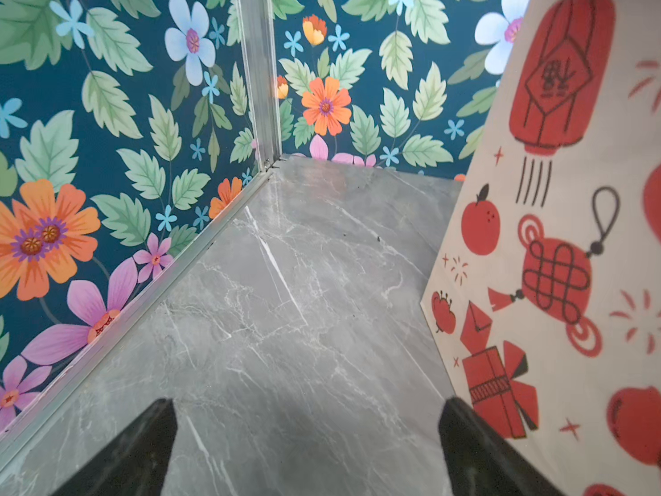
Operator: How much distance separates the camera from pixel (70, 232) in cm?
Robot: 26.6
Operator: How distant is pixel (293, 326) from pixel (655, 438) in cm?
Robot: 21.4
Operator: Estimate the extra distance from the camera to pixel (293, 326) compared with pixel (306, 437). Answer in cm.
Robot: 6.4
Operator: Please report the distance between the lens and pixel (334, 446). Answer in cm.
Robot: 20.1
Operator: What's the camera depth reading for pixel (115, 44) in cm?
Robot: 27.4
